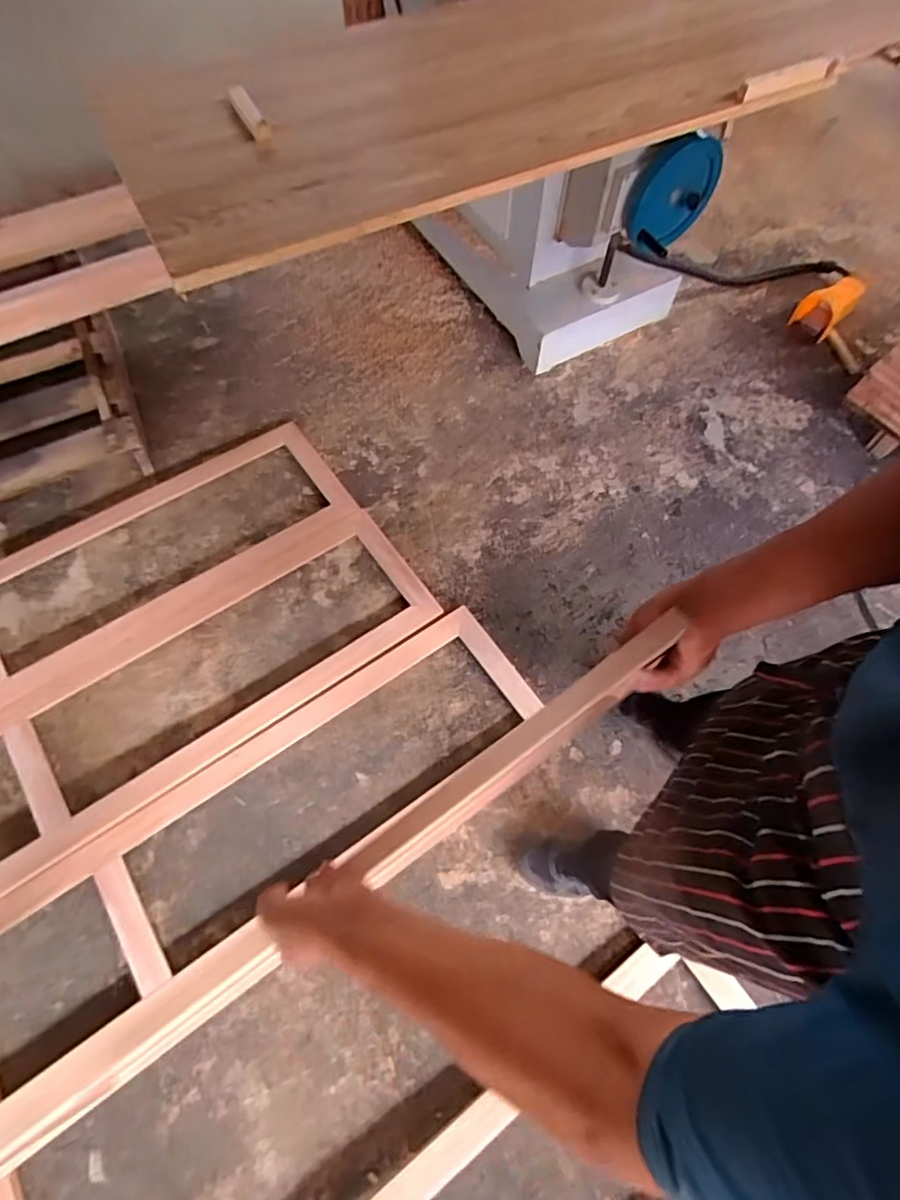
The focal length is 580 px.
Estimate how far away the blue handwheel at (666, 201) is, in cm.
156.7
